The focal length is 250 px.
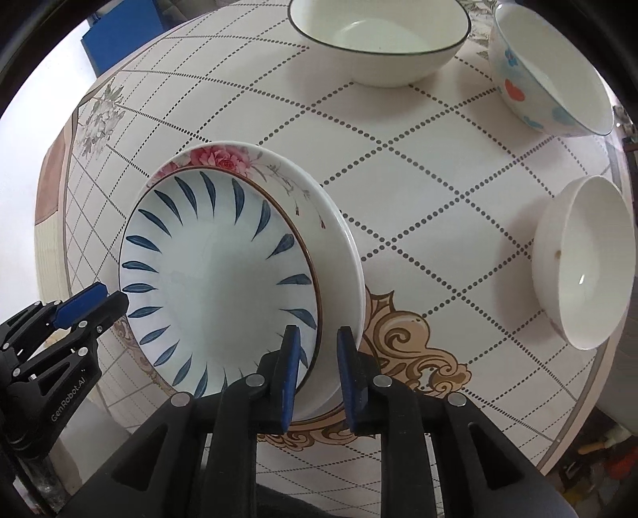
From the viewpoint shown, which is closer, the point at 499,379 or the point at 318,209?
the point at 318,209

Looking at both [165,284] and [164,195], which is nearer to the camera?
[164,195]

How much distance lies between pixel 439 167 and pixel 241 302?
163 millimetres

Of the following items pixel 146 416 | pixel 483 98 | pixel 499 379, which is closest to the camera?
pixel 483 98

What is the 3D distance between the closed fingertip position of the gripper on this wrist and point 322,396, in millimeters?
40

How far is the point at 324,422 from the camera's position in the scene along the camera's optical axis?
7.49 inches

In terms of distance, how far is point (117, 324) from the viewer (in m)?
0.243

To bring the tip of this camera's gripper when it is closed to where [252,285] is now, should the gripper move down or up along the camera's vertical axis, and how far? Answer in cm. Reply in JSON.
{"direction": "up", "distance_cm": 2.7}

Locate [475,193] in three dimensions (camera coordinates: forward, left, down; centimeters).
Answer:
(13.6, -10.8, -5.3)

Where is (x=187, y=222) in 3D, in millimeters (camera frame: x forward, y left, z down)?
(161, 95, -36)

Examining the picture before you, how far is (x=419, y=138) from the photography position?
0.139 m

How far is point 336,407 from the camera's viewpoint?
0.185m

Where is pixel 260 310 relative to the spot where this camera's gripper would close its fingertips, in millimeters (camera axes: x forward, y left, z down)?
(30, 38, -10)

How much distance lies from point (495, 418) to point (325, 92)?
314 millimetres

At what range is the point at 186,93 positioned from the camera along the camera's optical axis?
0.170 metres

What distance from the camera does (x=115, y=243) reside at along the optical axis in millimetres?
220

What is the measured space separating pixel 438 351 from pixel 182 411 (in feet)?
0.544

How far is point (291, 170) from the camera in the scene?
0.121 metres

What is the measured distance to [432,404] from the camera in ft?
0.225

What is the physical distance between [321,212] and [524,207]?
5.90 inches

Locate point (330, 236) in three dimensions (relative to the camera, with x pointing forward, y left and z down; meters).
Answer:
(0.123, -0.007, -0.017)

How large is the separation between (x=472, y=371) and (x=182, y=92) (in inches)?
14.47

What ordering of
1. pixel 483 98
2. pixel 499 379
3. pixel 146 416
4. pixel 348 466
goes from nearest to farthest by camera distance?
pixel 483 98 < pixel 499 379 < pixel 348 466 < pixel 146 416

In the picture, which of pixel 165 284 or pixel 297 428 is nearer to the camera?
pixel 165 284

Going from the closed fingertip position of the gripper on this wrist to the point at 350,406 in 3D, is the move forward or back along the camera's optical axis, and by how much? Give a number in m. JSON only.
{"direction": "back", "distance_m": 0.059}

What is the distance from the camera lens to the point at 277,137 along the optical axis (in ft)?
0.525

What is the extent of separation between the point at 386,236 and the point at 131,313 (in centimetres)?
21.8
